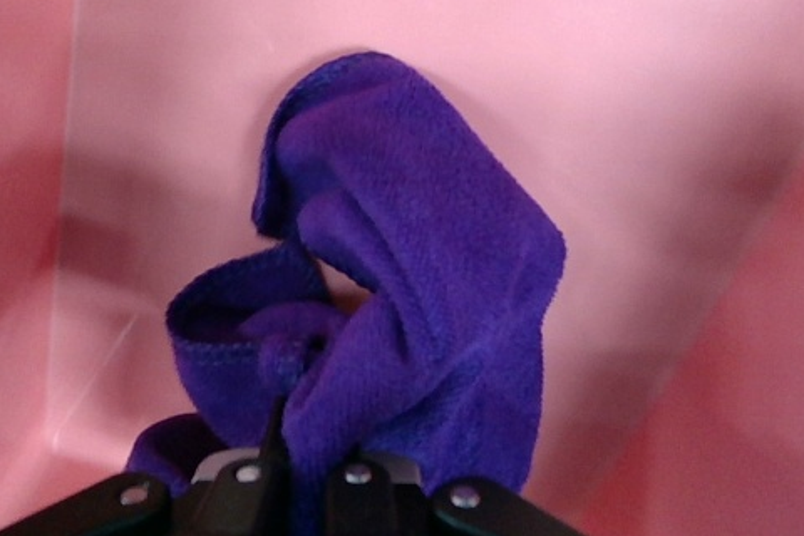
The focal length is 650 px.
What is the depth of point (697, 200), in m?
0.198
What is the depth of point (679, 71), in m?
0.181
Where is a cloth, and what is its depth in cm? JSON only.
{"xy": [414, 255], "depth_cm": 12.9}
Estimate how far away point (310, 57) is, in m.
0.182
